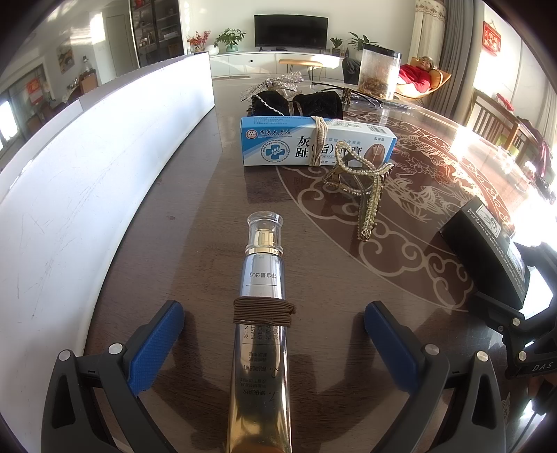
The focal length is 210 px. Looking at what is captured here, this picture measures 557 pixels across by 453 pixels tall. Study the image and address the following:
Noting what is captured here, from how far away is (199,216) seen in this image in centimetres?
15.1

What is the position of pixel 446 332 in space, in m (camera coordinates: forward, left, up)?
(0.096, -0.114, -0.060)

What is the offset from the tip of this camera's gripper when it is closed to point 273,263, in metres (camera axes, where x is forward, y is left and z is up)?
(-0.030, 0.000, 0.024)

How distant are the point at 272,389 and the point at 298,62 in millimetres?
2711

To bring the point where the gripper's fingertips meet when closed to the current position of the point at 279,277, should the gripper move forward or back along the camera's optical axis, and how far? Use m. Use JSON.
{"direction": "back", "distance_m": 0.031}

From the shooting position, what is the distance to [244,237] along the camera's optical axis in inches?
5.49

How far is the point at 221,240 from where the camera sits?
0.454 feet

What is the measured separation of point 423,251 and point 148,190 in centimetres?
23.6

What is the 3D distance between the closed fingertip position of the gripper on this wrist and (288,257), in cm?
2.7

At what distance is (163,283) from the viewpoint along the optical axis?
4.74 inches

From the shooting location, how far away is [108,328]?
10.0 centimetres

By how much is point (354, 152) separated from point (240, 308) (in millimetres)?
143

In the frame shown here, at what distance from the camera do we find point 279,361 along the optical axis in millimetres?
82

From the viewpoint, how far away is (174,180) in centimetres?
17.7

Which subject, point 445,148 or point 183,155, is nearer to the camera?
point 183,155

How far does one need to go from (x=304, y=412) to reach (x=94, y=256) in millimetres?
158

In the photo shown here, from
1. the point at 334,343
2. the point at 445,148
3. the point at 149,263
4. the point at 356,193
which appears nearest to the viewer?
the point at 334,343

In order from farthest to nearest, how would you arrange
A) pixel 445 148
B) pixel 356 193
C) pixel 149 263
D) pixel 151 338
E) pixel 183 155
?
pixel 445 148, pixel 183 155, pixel 356 193, pixel 149 263, pixel 151 338

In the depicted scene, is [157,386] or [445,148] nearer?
[157,386]

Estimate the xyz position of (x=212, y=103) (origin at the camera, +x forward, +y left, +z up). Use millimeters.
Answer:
(276, 95, 216)

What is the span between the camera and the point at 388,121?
0.271 m

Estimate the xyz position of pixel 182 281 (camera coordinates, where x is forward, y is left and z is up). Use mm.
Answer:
(122, 55, -24)

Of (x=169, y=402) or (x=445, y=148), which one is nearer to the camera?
(x=169, y=402)

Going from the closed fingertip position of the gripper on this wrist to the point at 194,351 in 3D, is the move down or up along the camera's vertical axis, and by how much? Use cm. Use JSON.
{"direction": "down", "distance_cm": 2.4}

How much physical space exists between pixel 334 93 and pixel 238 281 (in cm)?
21.6

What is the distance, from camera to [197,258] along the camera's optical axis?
0.429ft

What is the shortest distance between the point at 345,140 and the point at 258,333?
0.159 meters
